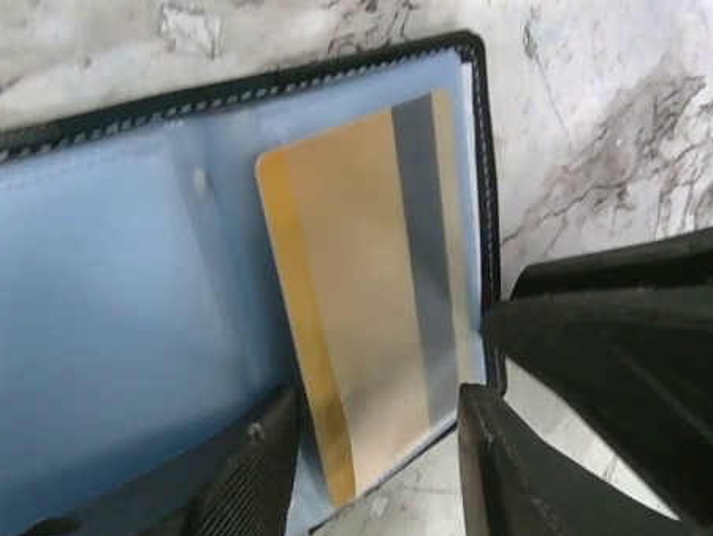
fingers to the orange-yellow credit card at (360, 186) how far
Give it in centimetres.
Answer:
4.6 cm
